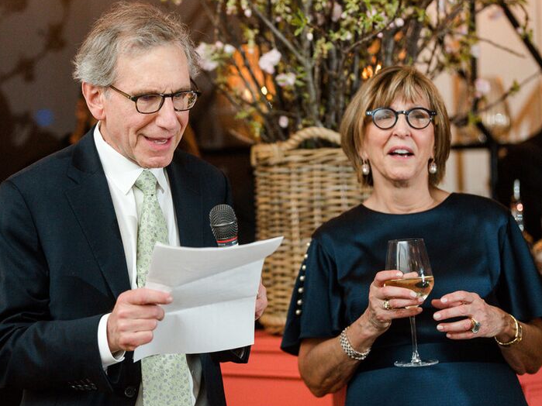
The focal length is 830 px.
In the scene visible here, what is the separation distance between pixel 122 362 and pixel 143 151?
417 millimetres

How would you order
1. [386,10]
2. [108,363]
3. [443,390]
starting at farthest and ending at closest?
[386,10] > [443,390] > [108,363]

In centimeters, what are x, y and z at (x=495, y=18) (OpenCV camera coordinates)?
(96, -79, 356)

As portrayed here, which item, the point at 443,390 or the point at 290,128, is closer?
the point at 443,390

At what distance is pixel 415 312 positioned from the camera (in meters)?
1.90

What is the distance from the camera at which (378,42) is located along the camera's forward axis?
118 inches

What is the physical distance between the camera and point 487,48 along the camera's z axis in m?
6.36

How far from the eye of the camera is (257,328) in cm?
341

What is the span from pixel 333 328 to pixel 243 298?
0.71 m

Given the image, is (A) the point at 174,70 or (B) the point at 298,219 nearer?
(A) the point at 174,70

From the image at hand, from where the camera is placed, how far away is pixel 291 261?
289 centimetres

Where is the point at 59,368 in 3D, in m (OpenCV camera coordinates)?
(-0.38, 0.30, 1.48)

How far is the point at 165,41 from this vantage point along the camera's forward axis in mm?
1640

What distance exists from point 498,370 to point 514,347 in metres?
0.10

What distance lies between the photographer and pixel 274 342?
2915 mm

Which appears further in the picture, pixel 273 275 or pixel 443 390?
pixel 273 275

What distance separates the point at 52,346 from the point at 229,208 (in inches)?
16.1

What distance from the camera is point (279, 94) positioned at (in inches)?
120

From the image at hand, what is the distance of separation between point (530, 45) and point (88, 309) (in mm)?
3251

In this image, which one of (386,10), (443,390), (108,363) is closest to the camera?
(108,363)

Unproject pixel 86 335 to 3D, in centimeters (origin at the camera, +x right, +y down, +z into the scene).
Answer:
(-33, 24, 147)

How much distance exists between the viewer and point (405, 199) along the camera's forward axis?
2.27 metres

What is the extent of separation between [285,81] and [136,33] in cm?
125
